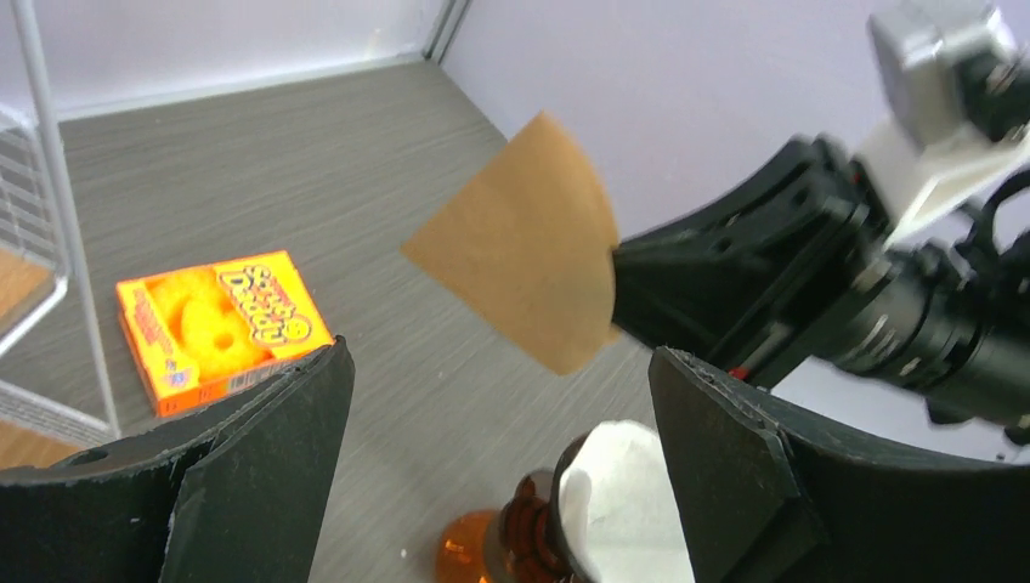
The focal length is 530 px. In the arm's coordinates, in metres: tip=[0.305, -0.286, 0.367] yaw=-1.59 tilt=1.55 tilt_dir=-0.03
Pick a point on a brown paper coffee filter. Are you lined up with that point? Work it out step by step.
Brown paper coffee filter: at (516, 243)
Going straight down, the gripper lands at: (291, 574)
Offset right in the picture: about 0.025 m
Offset up in the picture: about 0.088 m
Picture right, in the arm's axes = (cos(yaw), sin(yaw)) = (cos(-1.59), sin(-1.59)) = (-0.019, -1.000)
Picture up, in the arm's axes = (-sin(yaw), cos(yaw)) = (1.000, -0.019)
Move = offset right * picture right + offset up * picture up = 0.025 * (-0.019, -1.000) + 0.088 * (1.000, -0.019) = (0.088, -0.027) m
Target = tip + move = (0.305, -0.286) + (0.088, -0.027) = (0.393, -0.313) m
Length of the move = sqrt(0.088^2 + (-0.027)^2) = 0.092 m
Lined up (within 0.02 m)? 0.092 >= 0.02, so no
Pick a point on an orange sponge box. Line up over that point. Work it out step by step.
Orange sponge box: at (220, 318)
Going straight down, the gripper lands at: (291, 574)
Offset right in the picture: about -0.106 m
Offset up in the picture: about 0.172 m
Picture right, in the arm's axes = (cos(yaw), sin(yaw)) = (cos(-1.59), sin(-1.59)) = (-0.019, -1.000)
Picture up, in the arm's axes = (-sin(yaw), cos(yaw)) = (1.000, -0.019)
Move = offset right * picture right + offset up * picture up = -0.106 * (-0.019, -1.000) + 0.172 * (1.000, -0.019) = (0.174, 0.103) m
Target = tip + move = (0.305, -0.286) + (0.174, 0.103) = (0.479, -0.183) m
Length of the move = sqrt(0.174^2 + 0.103^2) = 0.202 m
Already lined up (within 0.02 m)? 0.202 >= 0.02, so no
